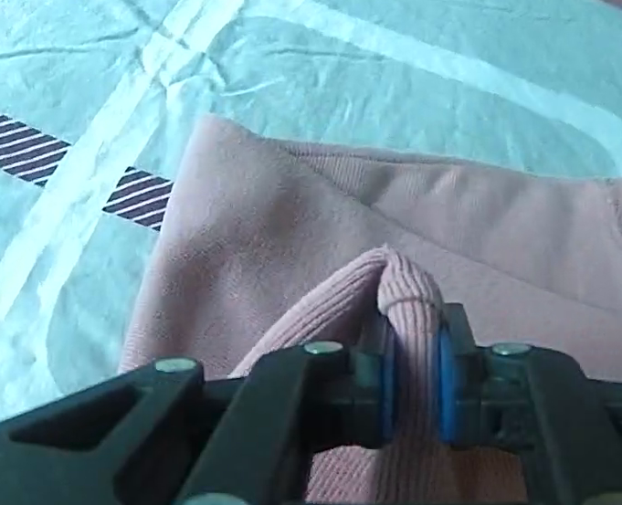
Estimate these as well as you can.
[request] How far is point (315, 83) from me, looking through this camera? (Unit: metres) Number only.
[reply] 0.296
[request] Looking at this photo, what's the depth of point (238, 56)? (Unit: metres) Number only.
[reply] 0.295
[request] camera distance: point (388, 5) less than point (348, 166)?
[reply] no
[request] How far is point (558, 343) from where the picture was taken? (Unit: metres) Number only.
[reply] 0.238
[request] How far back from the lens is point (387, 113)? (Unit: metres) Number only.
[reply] 0.297
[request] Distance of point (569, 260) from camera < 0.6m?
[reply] yes
